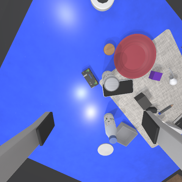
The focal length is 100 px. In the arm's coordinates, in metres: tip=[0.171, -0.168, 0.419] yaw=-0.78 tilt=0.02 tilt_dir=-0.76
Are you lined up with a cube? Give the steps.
Cube: at (155, 75)
Where the gripper would land: (96, 71)
Offset right in the picture ≈ 0.252 m
Offset up in the picture ≈ -0.014 m
Picture right, in the arm's axes = (cos(yaw), sin(yaw)) = (cos(-0.78), sin(-0.78)) = (0.711, -0.703)
Picture up, in the arm's axes = (-sin(yaw), cos(yaw)) = (0.703, 0.711)
Move = offset right × picture right + offset up × picture up = 0.252 × (0.711, -0.703) + (-0.014) × (0.703, 0.711) = (0.169, -0.187) m
New position = tip + move = (0.171, -0.168) + (0.169, -0.187) = (0.340, -0.355) m
Length of the move = √(0.169² + (-0.187)²) = 0.252 m
Lined up (within 0.02 m)? 0.252 ≥ 0.02, so no
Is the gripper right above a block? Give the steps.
Block: at (143, 101)
Where the gripper would land: (96, 71)
Offset right in the picture ≈ 0.211 m
Offset up in the picture ≈ -0.131 m
Picture right, in the arm's axes = (cos(yaw), sin(yaw)) = (cos(-0.78), sin(-0.78)) = (0.711, -0.703)
Picture up, in the arm's axes = (-sin(yaw), cos(yaw)) = (0.703, 0.711)
Move = offset right × picture right + offset up × picture up = 0.211 × (0.711, -0.703) + (-0.131) × (0.703, 0.711) = (0.058, -0.241) m
New position = tip + move = (0.171, -0.168) + (0.058, -0.241) = (0.229, -0.409) m
Length of the move = √(0.058² + (-0.241)²) = 0.248 m
Lined up (within 0.02 m)? 0.248 ≥ 0.02, so no
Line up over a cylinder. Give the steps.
Cylinder: at (109, 49)
Where the gripper would land: (96, 71)
Offset right in the picture ≈ 0.051 m
Offset up in the picture ≈ 0.089 m
Picture right, in the arm's axes = (cos(yaw), sin(yaw)) = (cos(-0.78), sin(-0.78)) = (0.711, -0.703)
Picture up, in the arm's axes = (-sin(yaw), cos(yaw)) = (0.703, 0.711)
Move = offset right × picture right + offset up × picture up = 0.051 × (0.711, -0.703) + 0.089 × (0.703, 0.711) = (0.099, 0.027) m
New position = tip + move = (0.171, -0.168) + (0.099, 0.027) = (0.270, -0.141) m
Length of the move = √(0.099² + 0.027²) = 0.103 m
Lined up to begin with (within 0.02 m)? 0.103 ≥ 0.02, so no
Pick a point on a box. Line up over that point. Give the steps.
Box: at (90, 78)
Where the gripper would land: (96, 71)
Offset right in the picture ≈ -0.029 m
Offset up in the picture ≈ -0.027 m
Picture right, in the arm's axes = (cos(yaw), sin(yaw)) = (cos(-0.78), sin(-0.78)) = (0.711, -0.703)
Picture up, in the arm's axes = (-sin(yaw), cos(yaw)) = (0.703, 0.711)
Move = offset right × picture right + offset up × picture up = -0.029 × (0.711, -0.703) + (-0.027) × (0.703, 0.711) = (-0.040, 0.001) m
New position = tip + move = (0.171, -0.168) + (-0.040, 0.001) = (0.131, -0.167) m
Length of the move = √((-0.040)² + 0.001²) = 0.040 m
Lined up to begin with (within 0.02 m)? 0.040 ≥ 0.02, so no
